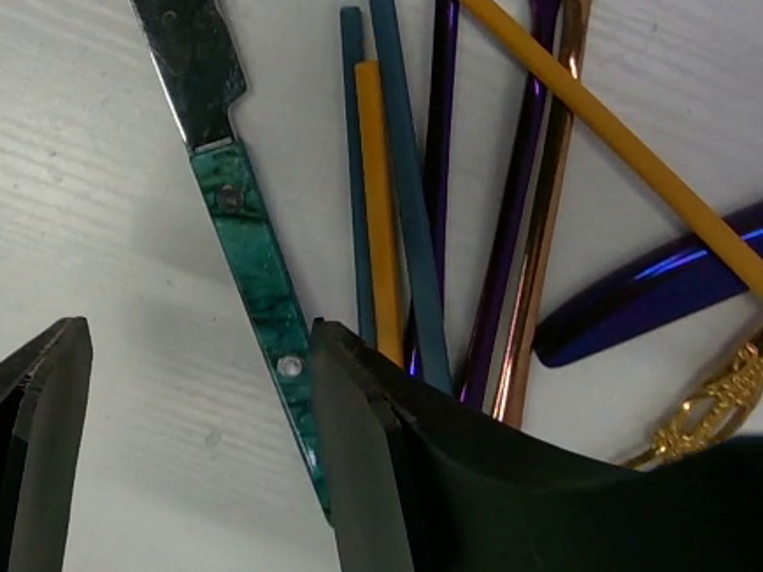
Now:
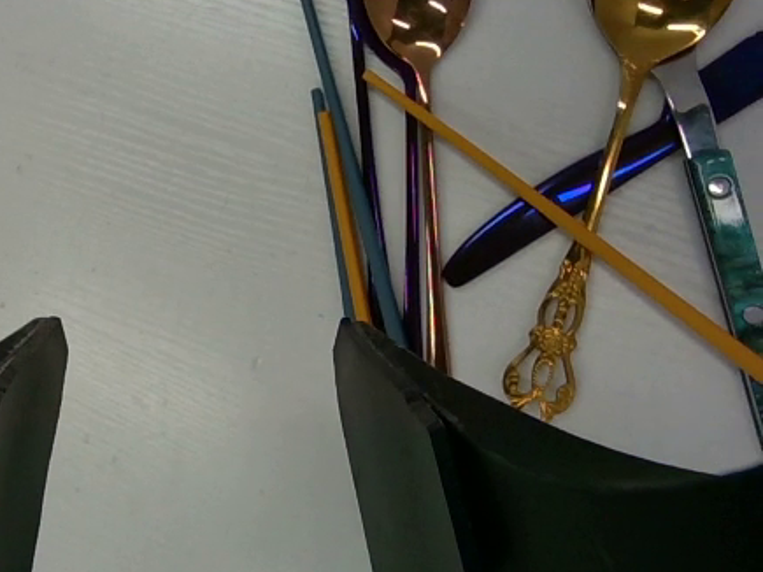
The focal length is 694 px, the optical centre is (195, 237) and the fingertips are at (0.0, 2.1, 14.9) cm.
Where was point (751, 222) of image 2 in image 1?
out of view
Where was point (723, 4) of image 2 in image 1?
out of view
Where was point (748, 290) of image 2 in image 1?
out of view
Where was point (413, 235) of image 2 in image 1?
[498, 275]
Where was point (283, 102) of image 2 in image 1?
[279, 25]
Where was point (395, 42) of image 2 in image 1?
out of view
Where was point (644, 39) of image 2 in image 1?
out of view
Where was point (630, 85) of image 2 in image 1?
out of view
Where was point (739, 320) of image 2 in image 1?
out of view
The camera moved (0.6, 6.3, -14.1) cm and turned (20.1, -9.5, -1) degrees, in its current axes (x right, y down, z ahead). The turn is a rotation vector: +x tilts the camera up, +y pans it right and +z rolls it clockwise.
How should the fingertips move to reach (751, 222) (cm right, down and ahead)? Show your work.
Same point in image 1: out of view, so can't triangulate
Estimated depth ≈ 23.8 cm
Right of the camera ≈ 19.4 cm
Down from the camera ≈ -0.5 cm
From the fingertips = (right, down, depth) - fingertips = (19.4, -0.5, 23.8) - (0.0, 2.1, 14.9) = (19.4, -2.6, 8.9) cm
Is that point where the fingertips would close? no
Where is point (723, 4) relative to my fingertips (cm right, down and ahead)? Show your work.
Same point in image 1: out of view, so can't triangulate
Estimated depth ≈ 22.3 cm
Right of the camera ≈ 17.3 cm
Down from the camera ≈ -7.6 cm
From the fingertips = (right, down, depth) - fingertips = (17.3, -7.6, 22.3) - (0.0, 2.1, 14.9) = (17.3, -9.7, 7.4) cm
Is that point where the fingertips would close? no
